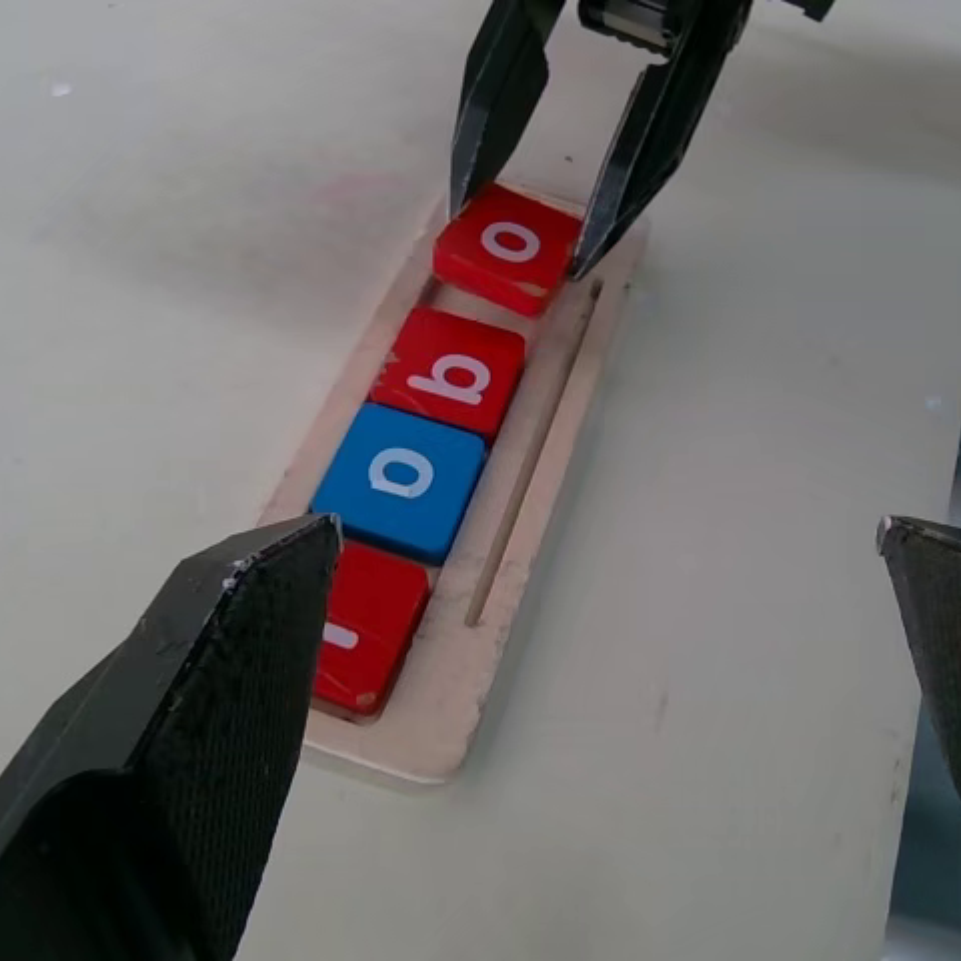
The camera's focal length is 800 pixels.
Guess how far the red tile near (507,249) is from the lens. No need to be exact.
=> About 0.19m from the camera.
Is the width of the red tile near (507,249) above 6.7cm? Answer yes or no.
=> No.
